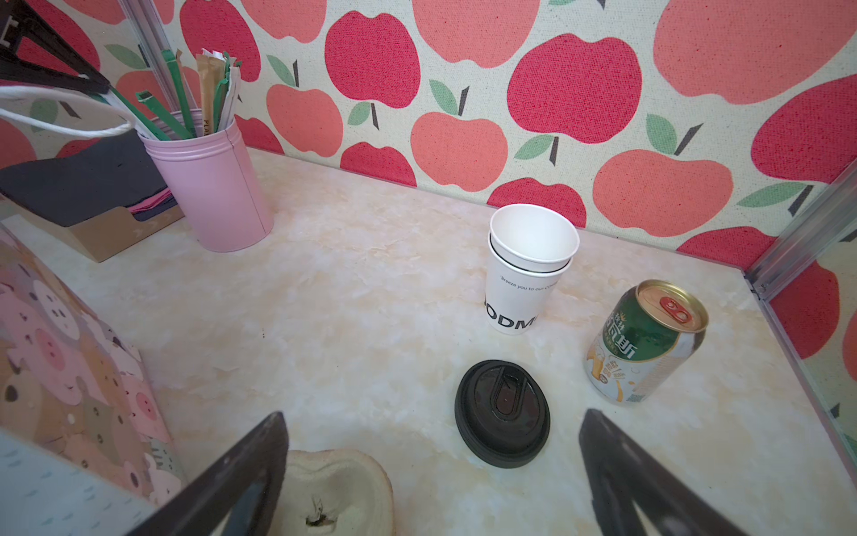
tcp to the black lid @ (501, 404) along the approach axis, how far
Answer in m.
0.128 m from the fingertips.
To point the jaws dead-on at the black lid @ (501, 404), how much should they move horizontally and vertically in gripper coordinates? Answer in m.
It's 0.066 m right and 0.154 m down.
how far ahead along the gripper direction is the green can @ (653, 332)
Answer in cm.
About 13.0 cm.
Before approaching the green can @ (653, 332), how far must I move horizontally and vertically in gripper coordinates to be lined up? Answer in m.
Move 0.184 m right and 0.077 m down.
